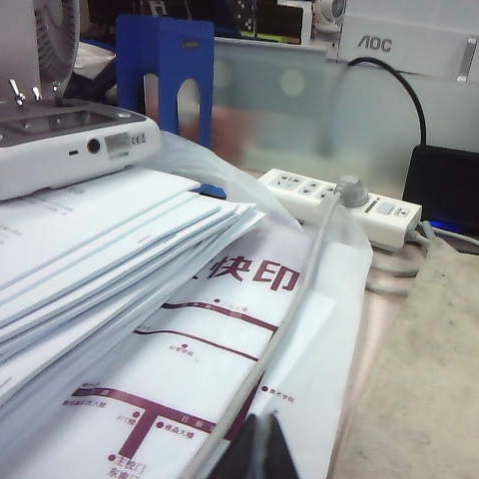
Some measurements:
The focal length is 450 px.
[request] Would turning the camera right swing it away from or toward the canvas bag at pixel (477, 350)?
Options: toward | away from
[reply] toward
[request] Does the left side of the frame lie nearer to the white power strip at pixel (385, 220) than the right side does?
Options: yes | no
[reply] no
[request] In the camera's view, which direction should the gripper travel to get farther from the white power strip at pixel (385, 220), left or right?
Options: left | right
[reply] left
